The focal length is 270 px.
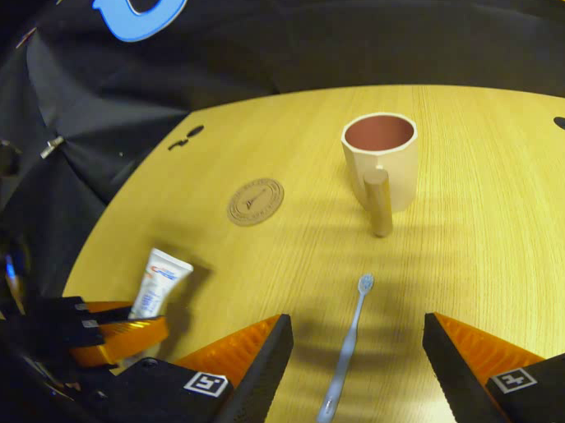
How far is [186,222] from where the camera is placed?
419 mm

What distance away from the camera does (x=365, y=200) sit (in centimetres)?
27.8

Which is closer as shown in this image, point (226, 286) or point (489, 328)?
point (489, 328)

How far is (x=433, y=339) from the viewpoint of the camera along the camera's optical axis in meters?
0.107

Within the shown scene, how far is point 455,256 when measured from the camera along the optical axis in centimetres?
21.3

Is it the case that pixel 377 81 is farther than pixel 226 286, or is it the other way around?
pixel 377 81

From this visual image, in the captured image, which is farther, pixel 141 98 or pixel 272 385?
pixel 141 98

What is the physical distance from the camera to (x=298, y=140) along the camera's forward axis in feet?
1.494

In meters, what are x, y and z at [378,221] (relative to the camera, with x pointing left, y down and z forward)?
(-0.089, 0.011, 0.235)

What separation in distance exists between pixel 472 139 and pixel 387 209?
0.230 meters

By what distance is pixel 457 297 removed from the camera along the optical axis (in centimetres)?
18.8

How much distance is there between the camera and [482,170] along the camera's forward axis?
0.259 metres

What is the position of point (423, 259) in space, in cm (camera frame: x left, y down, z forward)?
(-13.5, 5.6, 22.8)

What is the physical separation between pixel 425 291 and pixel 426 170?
0.596ft

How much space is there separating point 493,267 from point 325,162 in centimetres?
28.2

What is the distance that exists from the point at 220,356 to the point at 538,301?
260mm

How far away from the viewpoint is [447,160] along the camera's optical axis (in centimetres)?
29.3

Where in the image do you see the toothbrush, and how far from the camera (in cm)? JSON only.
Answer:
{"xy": [346, 349], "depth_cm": 20.2}
